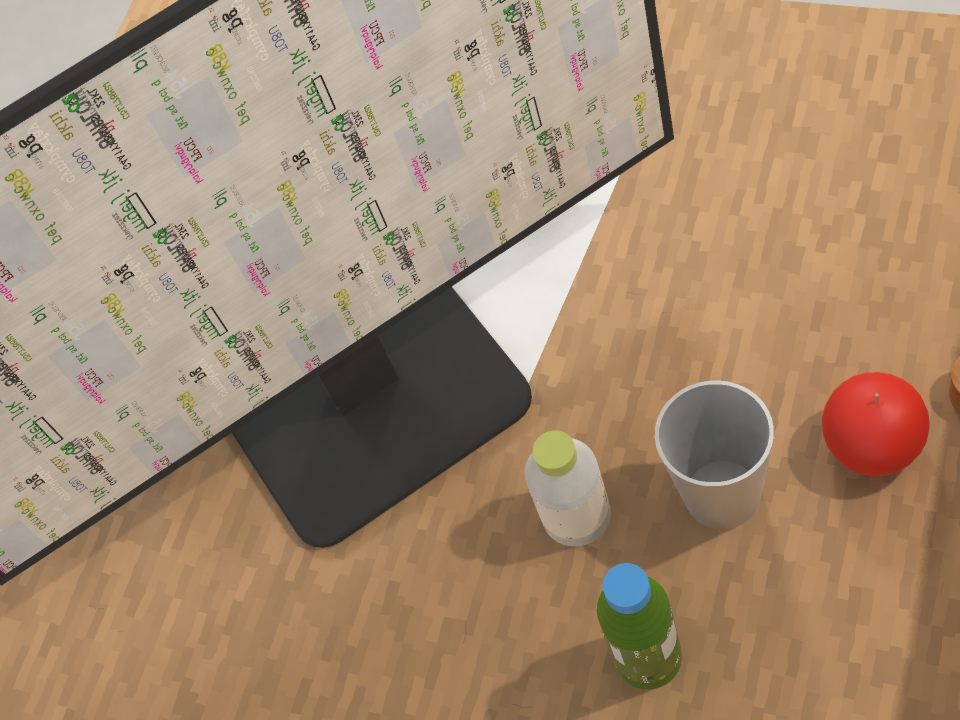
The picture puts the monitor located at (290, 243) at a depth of 104.9 cm.
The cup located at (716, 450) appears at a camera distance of 116.6 cm.
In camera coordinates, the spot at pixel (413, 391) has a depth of 125.3 cm.
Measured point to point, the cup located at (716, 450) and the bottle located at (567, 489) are 13.8 cm apart.
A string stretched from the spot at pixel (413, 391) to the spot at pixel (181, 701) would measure 30.2 cm.
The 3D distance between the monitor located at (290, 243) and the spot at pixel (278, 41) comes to 17.5 cm.
